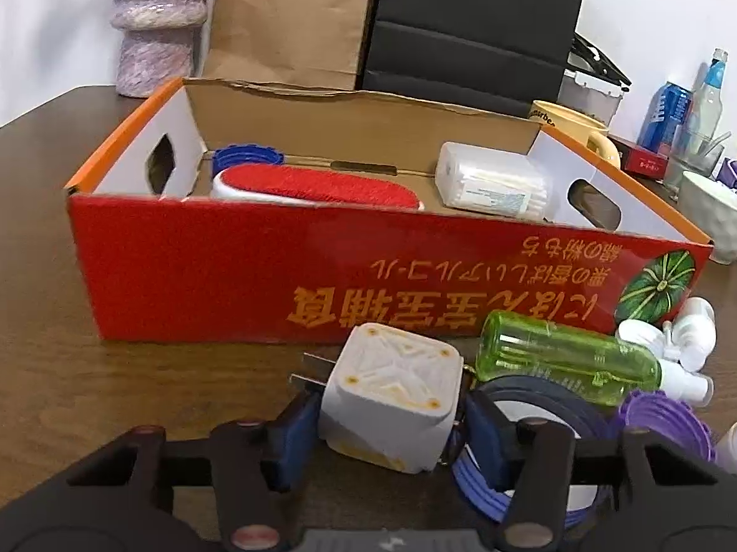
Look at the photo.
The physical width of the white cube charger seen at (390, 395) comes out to 1.6in.
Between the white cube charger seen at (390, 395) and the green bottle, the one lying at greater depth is the green bottle.
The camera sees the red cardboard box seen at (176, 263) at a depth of 6.2in.
